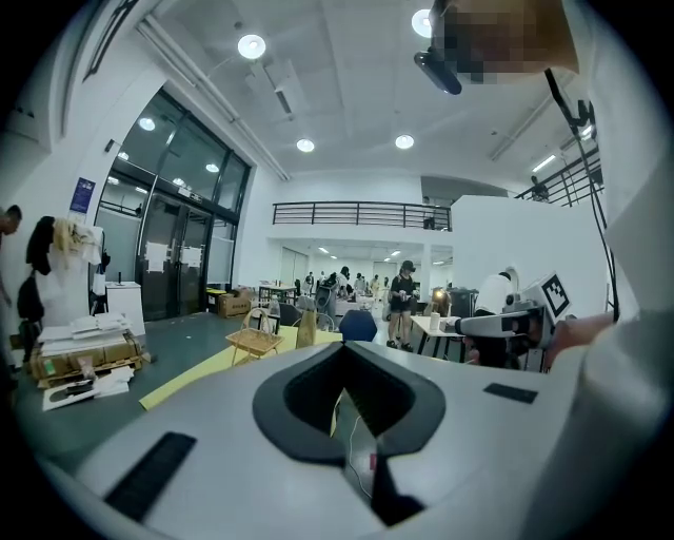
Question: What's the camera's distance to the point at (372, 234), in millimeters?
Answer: Estimated at 4801 millimeters.

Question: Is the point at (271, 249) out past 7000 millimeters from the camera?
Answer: No.

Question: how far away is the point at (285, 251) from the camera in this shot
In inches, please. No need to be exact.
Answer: 262 inches or so.

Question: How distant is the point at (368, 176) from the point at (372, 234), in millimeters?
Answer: I get 2178 millimeters.

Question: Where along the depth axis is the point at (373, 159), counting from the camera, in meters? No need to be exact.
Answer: Roughly 4.62 meters from the viewpoint.

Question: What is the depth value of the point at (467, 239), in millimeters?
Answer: Approximately 3654 millimeters.

